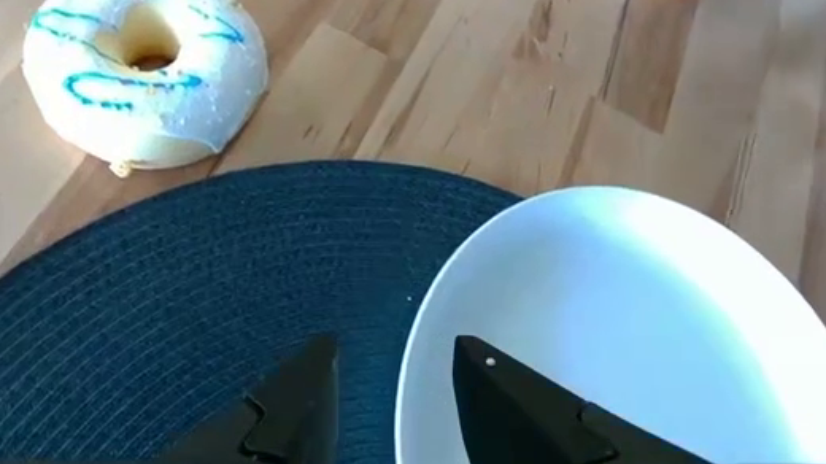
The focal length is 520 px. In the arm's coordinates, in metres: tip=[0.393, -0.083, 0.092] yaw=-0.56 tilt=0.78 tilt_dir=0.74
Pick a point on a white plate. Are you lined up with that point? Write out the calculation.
White plate: pixel (607, 285)
Spot straight below the gripper: (330, 412)
Offset right in the picture: about 0.120 m
Offset up in the picture: about 0.057 m
Picture right, in the arm's axes = (cos(yaw), sin(yaw)) = (cos(-0.56), sin(-0.56)) = (0.847, -0.531)
Picture up, in the arm's axes = (-sin(yaw), cos(yaw)) = (0.531, 0.847)
Move = offset right * picture right + offset up * picture up = 0.120 * (0.847, -0.531) + 0.057 * (0.531, 0.847) = (0.132, -0.015) m
New position = tip + move = (0.393, -0.083) + (0.132, -0.015) = (0.525, -0.098) m
Length of the move = sqrt(0.132^2 + (-0.015)^2) = 0.133 m
Lined up (within 0.02 m)? 0.133 >= 0.02, so no
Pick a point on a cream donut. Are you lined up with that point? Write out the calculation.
Cream donut: pixel (145, 54)
Spot straight below the gripper: (330, 412)
Offset right in the picture: about -0.079 m
Offset up in the picture: about 0.128 m
Picture right, in the arm's axes = (cos(yaw), sin(yaw)) = (cos(-0.56), sin(-0.56)) = (0.847, -0.531)
Picture up, in the arm's axes = (-sin(yaw), cos(yaw)) = (0.531, 0.847)
Move = offset right * picture right + offset up * picture up = -0.079 * (0.847, -0.531) + 0.128 * (0.531, 0.847) = (0.001, 0.150) m
New position = tip + move = (0.393, -0.083) + (0.001, 0.150) = (0.394, 0.067) m
Length of the move = sqrt(0.001^2 + 0.150^2) = 0.150 m
Lined up (within 0.02 m)? 0.150 >= 0.02, so no
